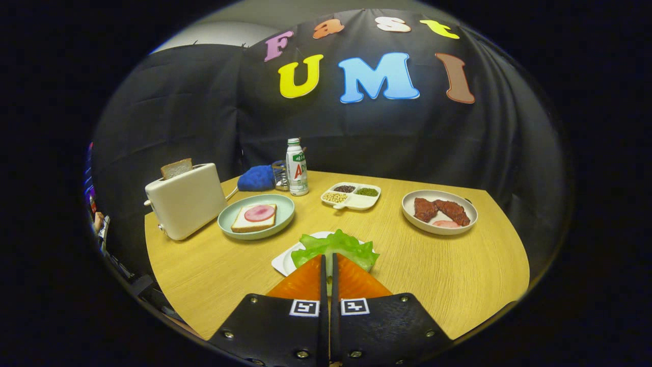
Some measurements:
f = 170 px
Depth of the spot at (432, 94) from the viewer? Report lengths in m. Number only. 0.482
Depth of the spot at (390, 152) from the viewer? Report lengths in m. Number only. 0.664
Depth of the spot at (317, 113) from the viewer? Report lengths in m. Number only. 0.781
Depth of the spot at (200, 224) from the viewer? Report lengths in m. Number only. 0.327
